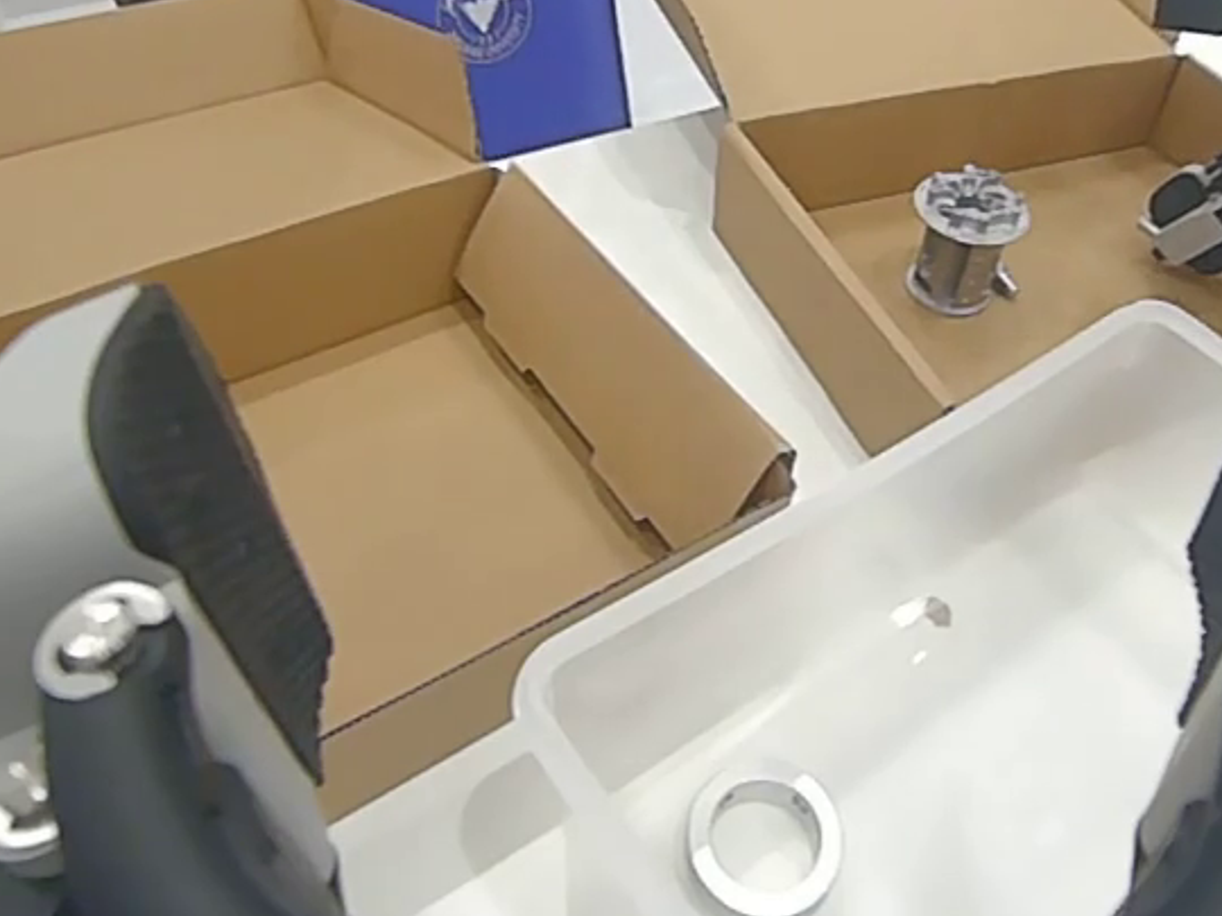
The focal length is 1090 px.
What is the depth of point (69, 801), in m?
0.08
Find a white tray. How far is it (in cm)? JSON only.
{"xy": [974, 636], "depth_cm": 42.2}
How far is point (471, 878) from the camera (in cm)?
34.0
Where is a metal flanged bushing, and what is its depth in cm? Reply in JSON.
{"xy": [752, 901], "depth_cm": 33.7}
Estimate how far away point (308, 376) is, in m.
0.49
